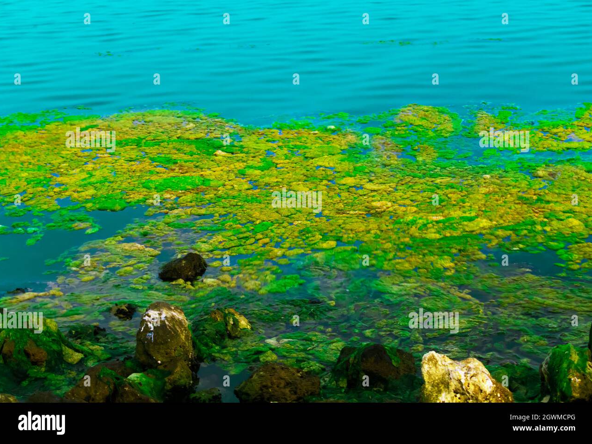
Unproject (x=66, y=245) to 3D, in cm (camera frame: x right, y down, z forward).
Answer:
(-457, 48, 1279)

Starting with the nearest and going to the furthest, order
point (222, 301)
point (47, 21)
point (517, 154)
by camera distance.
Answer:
point (222, 301) < point (517, 154) < point (47, 21)

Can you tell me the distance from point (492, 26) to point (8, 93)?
73.9ft

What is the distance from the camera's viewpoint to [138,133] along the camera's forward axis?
1896 centimetres

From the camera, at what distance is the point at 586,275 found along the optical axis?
1097cm

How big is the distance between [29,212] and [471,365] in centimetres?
1064

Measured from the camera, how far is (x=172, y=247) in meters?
12.4

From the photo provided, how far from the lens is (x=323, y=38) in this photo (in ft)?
101

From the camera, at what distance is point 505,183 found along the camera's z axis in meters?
14.5

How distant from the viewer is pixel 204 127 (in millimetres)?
19394

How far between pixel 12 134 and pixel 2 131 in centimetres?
50

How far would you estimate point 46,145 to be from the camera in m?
18.2

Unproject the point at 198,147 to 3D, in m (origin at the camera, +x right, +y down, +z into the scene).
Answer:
(-2.70, -2.05, 17.67)

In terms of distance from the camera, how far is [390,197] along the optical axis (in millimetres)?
14162

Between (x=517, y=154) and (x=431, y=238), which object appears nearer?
(x=431, y=238)

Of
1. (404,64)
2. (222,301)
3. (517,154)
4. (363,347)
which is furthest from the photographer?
(404,64)

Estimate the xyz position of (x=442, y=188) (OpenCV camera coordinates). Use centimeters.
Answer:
(330, -75, 1444)

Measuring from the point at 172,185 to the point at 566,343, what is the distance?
31.6 feet

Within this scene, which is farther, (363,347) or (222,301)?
(222,301)

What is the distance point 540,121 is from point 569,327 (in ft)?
34.8

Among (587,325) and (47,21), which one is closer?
(587,325)

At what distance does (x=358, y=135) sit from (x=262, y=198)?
4.91 m

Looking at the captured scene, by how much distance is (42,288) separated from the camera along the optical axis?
11.2 metres
